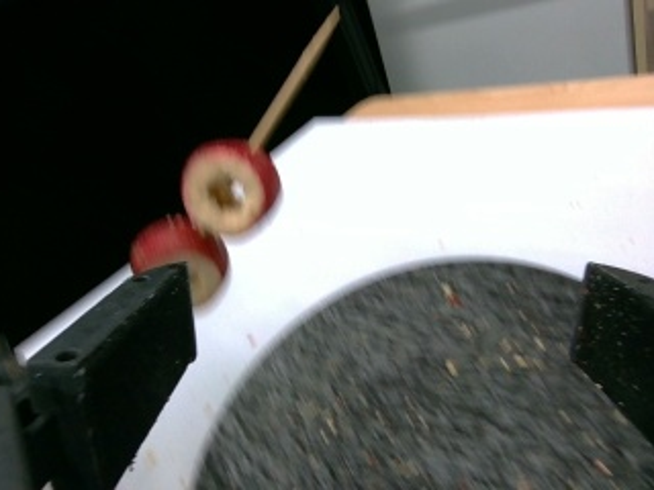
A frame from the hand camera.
Input: Which one is closer to the lens, the point at <387, 354> or the point at <291, 211>, in this image?
Output: the point at <387, 354>
Input: is the point at <626, 452> nearer to camera compared to the point at <632, 64>
Output: yes
Input: What's the range from the camera to the point at <648, 164>? Measure in millimetres.
Output: 264 millimetres
Input: Let me know the depth of the point at <407, 366>. Measure in millimetres.
Output: 220 millimetres
Input: the depth at the point at <379, 288>? Measure in millimetres.
Output: 259 millimetres
Input: Please determine how far apart the point at <632, 64> and the point at <379, 288> are. Measure in millimetres.
Output: 1413 millimetres
